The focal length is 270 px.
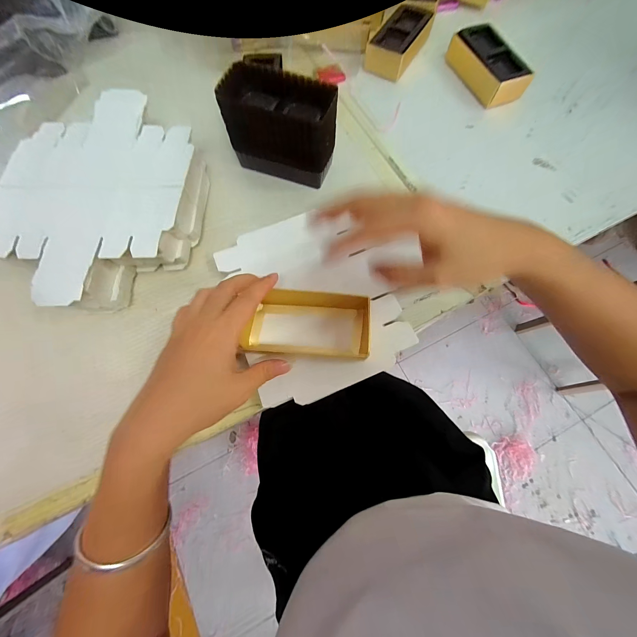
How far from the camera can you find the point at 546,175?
347 mm

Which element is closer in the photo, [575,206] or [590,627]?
[590,627]

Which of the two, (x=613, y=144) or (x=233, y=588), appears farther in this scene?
(x=233, y=588)

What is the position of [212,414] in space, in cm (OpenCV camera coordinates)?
(-7.3, 6.6, 18.6)

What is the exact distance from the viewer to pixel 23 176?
0.280m

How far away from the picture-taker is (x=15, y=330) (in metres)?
0.278

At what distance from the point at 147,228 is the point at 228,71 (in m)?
0.180

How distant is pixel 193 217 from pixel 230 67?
6.07 inches

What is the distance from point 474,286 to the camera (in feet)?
0.954

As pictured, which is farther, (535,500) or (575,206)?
(535,500)

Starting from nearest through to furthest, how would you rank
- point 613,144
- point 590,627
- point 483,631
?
point 590,627
point 483,631
point 613,144

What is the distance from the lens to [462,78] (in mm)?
386

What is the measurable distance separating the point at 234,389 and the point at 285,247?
0.555ft

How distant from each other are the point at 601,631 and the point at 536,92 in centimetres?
55.1

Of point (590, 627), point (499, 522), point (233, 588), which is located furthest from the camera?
point (233, 588)

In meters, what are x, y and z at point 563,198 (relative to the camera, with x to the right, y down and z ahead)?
(0.304, -0.149, 0.337)

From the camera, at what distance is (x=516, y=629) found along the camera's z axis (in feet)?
0.538

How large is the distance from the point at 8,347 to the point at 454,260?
1.364 feet

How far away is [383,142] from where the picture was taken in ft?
1.179

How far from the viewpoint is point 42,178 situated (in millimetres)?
281

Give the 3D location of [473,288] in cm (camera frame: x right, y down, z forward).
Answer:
(16.6, -3.2, 29.1)

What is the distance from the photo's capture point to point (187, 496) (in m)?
0.855

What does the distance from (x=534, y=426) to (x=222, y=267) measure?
1.126 meters
